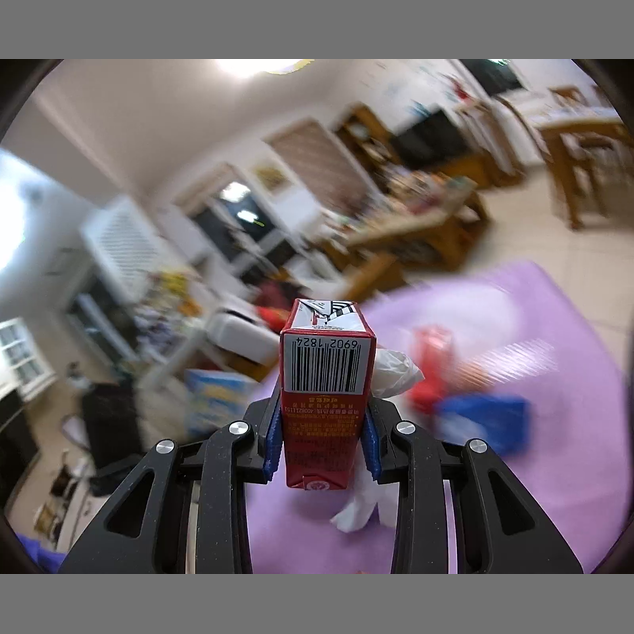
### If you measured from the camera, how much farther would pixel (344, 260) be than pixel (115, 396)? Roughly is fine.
Approximately 2.7 m.

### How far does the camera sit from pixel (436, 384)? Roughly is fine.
Approximately 0.2 m.

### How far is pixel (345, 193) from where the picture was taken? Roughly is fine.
Approximately 3.6 m.

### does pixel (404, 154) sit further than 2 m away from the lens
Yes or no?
Yes.

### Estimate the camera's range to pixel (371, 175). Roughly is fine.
Approximately 3.7 m.

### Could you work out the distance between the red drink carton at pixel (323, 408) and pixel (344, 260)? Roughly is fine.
Approximately 2.9 m.

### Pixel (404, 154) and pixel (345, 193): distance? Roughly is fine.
Approximately 1.2 m.

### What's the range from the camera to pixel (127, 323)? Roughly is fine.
Approximately 2.1 m.

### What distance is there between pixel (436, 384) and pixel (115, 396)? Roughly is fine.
Approximately 0.3 m.

